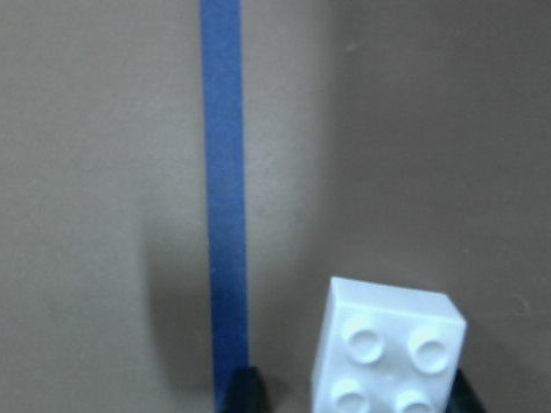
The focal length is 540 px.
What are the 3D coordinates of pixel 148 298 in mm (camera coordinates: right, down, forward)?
(-35, 26, 155)

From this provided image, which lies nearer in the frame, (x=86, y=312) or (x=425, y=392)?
(x=425, y=392)

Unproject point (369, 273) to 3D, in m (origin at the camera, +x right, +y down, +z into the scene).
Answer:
(0.026, 0.019, 0.149)

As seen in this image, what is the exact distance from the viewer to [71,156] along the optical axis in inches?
5.84

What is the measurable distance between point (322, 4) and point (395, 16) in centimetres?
1.9

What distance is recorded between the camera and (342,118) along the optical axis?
14.1cm

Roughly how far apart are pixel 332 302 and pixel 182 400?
0.184 ft

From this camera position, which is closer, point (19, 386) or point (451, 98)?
point (451, 98)

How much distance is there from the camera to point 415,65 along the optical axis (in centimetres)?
13.7

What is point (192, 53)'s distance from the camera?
0.141 meters

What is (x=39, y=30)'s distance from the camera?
5.60 inches

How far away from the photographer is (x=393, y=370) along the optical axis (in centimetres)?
13.3

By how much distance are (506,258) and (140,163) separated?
0.338 ft

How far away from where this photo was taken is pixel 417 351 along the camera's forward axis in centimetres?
13.0

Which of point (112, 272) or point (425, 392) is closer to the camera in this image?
point (425, 392)

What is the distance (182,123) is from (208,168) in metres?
0.014

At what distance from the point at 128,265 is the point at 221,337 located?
0.108ft

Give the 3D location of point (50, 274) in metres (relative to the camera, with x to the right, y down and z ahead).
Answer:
(-0.063, 0.019, 0.155)

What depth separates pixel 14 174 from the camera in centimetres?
15.0

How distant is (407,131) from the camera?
14.1 cm

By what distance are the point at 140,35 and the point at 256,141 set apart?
40mm
